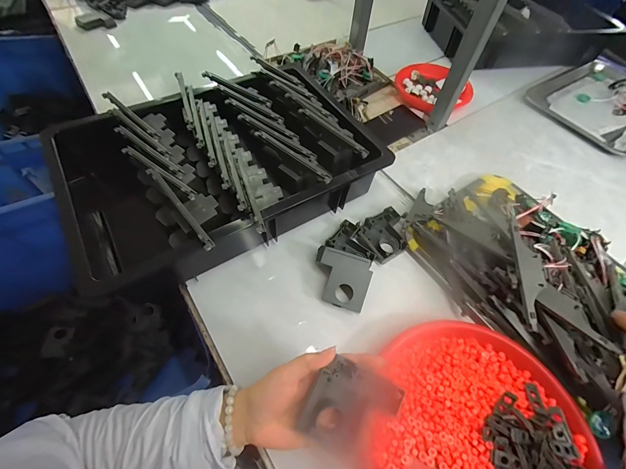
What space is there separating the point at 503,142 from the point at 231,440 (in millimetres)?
730

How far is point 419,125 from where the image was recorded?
66.4 centimetres

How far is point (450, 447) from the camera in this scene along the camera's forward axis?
0.33m

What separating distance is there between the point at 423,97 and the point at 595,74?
54.9 centimetres

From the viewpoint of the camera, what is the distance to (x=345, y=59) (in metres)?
0.70

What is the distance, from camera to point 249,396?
0.938 ft

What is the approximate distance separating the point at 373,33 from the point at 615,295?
97.3cm

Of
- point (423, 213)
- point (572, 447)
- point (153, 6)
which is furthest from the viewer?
point (153, 6)

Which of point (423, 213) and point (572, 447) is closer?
point (572, 447)

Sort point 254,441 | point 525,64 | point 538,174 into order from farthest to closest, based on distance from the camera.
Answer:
point 525,64 → point 538,174 → point 254,441

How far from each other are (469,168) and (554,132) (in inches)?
10.33

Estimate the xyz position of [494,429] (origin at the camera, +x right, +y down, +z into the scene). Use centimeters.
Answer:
(20.8, 22.3, 33.4)

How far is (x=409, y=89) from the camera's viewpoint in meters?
0.72

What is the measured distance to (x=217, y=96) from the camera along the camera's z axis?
498mm

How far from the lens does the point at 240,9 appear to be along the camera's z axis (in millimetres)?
1056

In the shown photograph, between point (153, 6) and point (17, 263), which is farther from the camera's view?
point (153, 6)

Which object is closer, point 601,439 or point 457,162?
point 601,439

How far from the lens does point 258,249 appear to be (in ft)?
1.51

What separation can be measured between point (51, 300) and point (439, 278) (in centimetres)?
95.8

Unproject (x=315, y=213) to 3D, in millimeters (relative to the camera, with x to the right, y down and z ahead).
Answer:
(4, -35, 497)

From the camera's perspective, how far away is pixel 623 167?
2.024 ft

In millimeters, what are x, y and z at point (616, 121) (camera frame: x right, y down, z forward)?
(720, -268, 695)

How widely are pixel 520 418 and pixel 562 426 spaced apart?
0.04 metres
